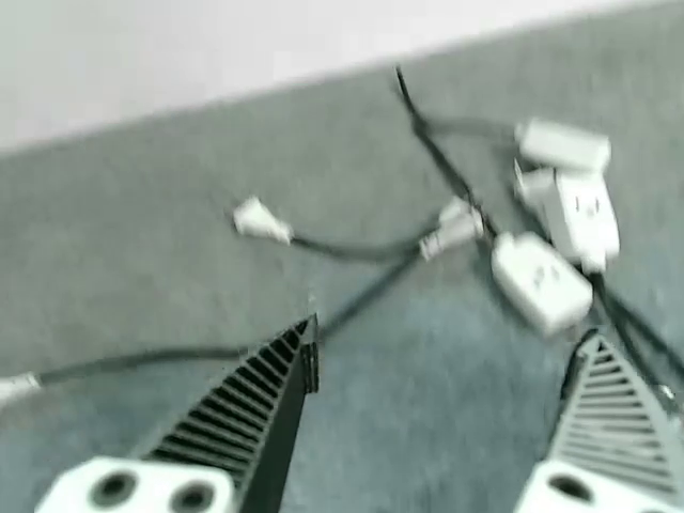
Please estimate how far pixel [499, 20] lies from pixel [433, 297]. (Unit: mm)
262
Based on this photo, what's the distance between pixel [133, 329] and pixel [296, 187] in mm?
146
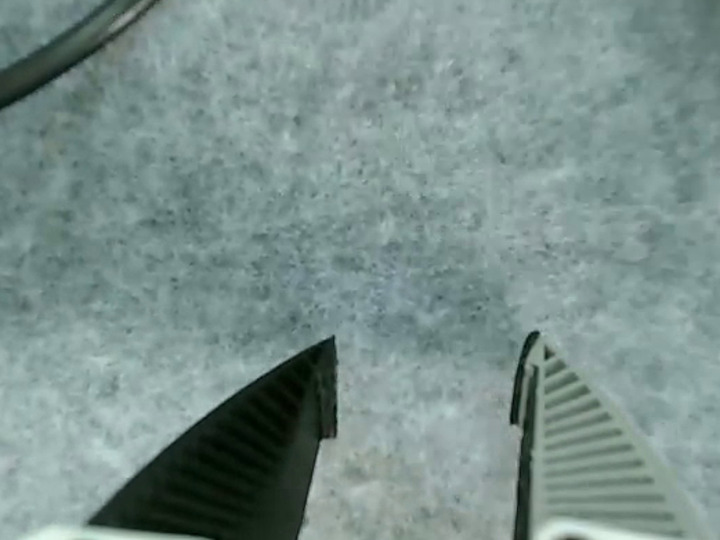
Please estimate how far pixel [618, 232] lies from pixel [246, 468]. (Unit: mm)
78
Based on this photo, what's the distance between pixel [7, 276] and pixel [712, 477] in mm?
151
